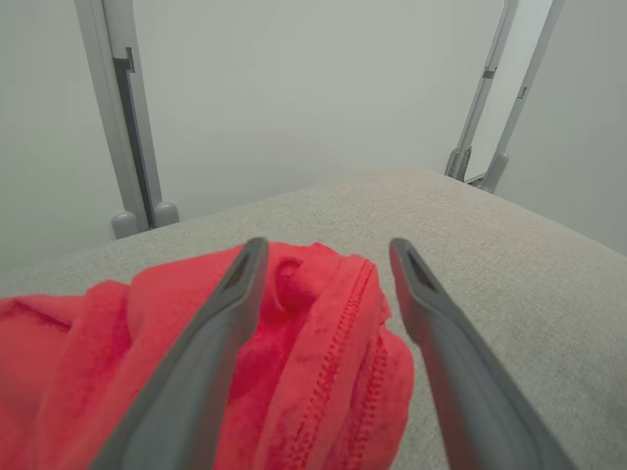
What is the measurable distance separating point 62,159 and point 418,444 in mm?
569

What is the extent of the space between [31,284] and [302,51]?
55.6cm

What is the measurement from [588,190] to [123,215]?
42.25 inches

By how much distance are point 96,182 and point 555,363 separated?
24.76 inches

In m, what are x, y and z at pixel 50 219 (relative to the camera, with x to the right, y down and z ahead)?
(-0.404, -0.024, 0.510)

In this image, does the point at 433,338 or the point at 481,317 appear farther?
the point at 481,317

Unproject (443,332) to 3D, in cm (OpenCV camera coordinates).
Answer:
(2.9, 2.2, 7.0)

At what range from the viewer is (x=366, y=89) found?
0.736 metres

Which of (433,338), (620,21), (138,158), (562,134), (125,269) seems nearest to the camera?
(433,338)

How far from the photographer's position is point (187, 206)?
638 millimetres

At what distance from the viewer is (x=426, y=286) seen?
0.271 ft

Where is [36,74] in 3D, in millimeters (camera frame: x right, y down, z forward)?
(-355, -207, 413)

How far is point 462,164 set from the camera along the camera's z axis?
1165 mm

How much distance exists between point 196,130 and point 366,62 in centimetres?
40.1

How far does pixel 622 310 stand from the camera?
11.12 inches

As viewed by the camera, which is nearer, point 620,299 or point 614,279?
point 620,299

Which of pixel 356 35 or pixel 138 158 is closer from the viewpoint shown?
pixel 138 158

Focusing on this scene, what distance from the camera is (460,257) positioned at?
322mm

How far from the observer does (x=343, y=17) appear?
611 mm

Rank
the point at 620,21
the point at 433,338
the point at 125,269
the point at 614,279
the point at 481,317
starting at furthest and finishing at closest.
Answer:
the point at 620,21, the point at 614,279, the point at 125,269, the point at 481,317, the point at 433,338

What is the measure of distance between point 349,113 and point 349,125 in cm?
2.9

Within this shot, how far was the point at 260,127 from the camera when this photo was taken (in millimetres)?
637

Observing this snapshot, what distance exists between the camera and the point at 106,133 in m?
0.495
